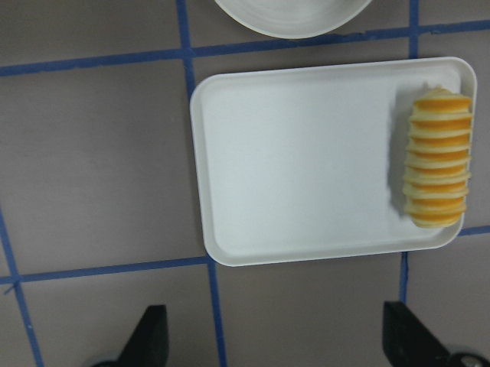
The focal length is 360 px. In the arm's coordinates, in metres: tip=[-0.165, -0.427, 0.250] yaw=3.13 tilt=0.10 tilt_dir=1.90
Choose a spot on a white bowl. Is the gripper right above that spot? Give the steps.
White bowl: at (276, 18)
Spot straight below the gripper: (249, 187)
Error right in the picture ≈ 0.031 m
Error up in the picture ≈ 0.177 m
Picture right, in the arm's axes = (cos(yaw), sin(yaw)) = (cos(3.13), sin(3.13)) = (-1.000, 0.012)
Picture up, in the arm's axes = (-sin(yaw), cos(yaw)) = (-0.012, -1.000)
Move = error right * picture right + error up * picture up = 0.031 * (-1.000, 0.012) + 0.177 * (-0.012, -1.000) = (-0.033, -0.177) m
Goal = tip + move = (-0.165, -0.427) + (-0.033, -0.177) = (-0.198, -0.604) m
Length of the move = sqrt((-0.033)^2 + (-0.177)^2) = 0.180 m
Lined up (within 0.02 m)? 0.180 >= 0.02, so no
